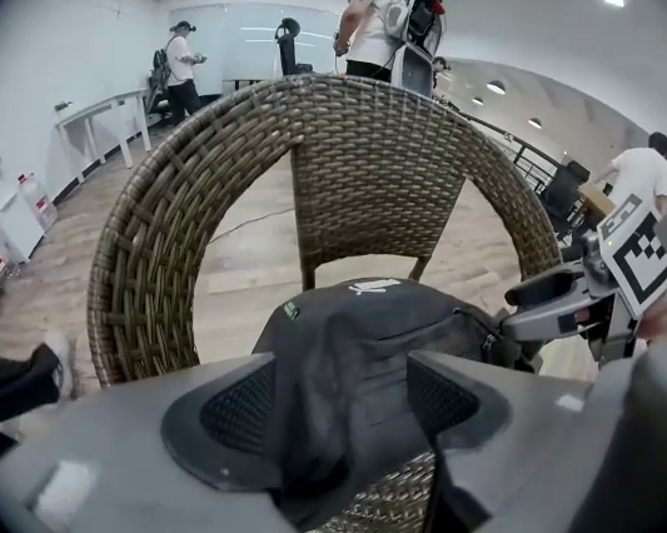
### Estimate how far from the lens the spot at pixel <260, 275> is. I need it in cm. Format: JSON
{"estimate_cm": 88.3}

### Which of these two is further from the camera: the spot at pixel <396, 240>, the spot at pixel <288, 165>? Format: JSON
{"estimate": "spot at pixel <288, 165>"}

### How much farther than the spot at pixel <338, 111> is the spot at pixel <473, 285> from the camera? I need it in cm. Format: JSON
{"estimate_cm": 79.5}

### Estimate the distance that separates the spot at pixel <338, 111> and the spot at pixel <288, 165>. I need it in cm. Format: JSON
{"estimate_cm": 159.1}

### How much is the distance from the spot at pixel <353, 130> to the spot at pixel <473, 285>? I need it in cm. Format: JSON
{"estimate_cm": 118.1}

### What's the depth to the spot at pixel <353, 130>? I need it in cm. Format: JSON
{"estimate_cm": 20.4}

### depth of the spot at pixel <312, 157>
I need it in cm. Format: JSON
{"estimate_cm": 20.5}

